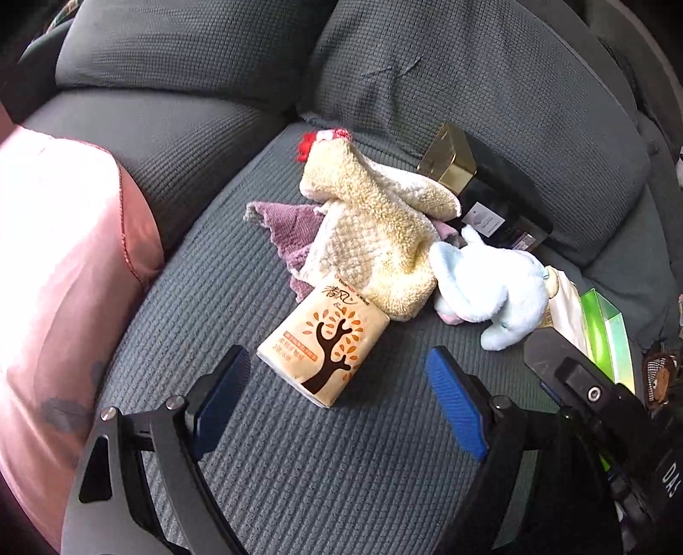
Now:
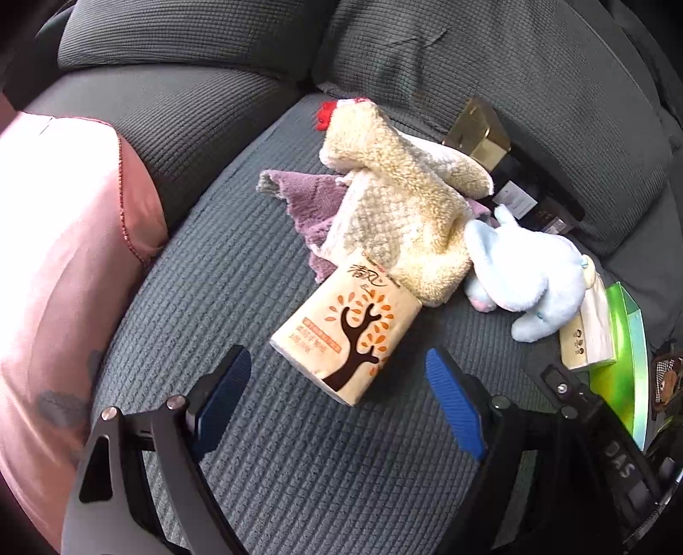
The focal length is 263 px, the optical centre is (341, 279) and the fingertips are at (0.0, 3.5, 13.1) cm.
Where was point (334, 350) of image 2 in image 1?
[311, 359]
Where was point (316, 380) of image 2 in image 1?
[297, 386]
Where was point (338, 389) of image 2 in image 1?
[315, 392]
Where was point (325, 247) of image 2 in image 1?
[304, 271]
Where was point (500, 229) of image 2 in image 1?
[465, 248]
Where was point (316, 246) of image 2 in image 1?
[296, 270]
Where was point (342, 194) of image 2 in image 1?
[319, 223]
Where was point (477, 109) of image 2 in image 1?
[447, 135]
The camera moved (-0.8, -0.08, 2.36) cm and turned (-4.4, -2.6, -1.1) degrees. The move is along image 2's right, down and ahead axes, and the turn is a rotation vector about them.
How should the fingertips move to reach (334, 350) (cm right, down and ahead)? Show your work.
Same point in image 1: (311, 359)
Lens distortion: small
Corrected for the turn = (311, 359) rotated by (4.4, 2.6, 1.1) degrees = (322, 337)
Shift in y = 337 - 350 = -13 px
Pixels from centre = 337 - 279 = 58 px
Depth = (focal length * move down - pixels from centre * move ahead) / shift = (263 * (-0.08) - 58 * 2.36) / (-13) = (-21.04 - 136.88) / (-13) = -157.92 / (-13) = 12.1 cm
Right of the camera = (x - centre x) * depth / focal length = (334 - 341) * 12.1 / 263 = -0.3 cm
Down from the camera = (y - centre y) * depth / focal length = (350 - 279) * 12.1 / 263 = 3.3 cm
Offset = (right, down, depth) - fingertips = (-0.3, 3.3, 12.1) - (0.0, 3.5, 13.1) = (-0.3, -0.2, -1.0) cm
Between the fingers? yes
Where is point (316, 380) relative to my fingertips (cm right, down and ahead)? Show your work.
Same point in image 1: (297, 386)
Lens distortion: too large to triangulate
Depth ~ 12.5 cm
Right of the camera ~ -1.3 cm
Down from the camera ~ 5.1 cm
Offset = (right, down, depth) - fingertips = (-1.3, 5.1, 12.5) - (0.0, 3.5, 13.1) = (-1.3, 1.6, -0.6) cm
Between the fingers? maybe
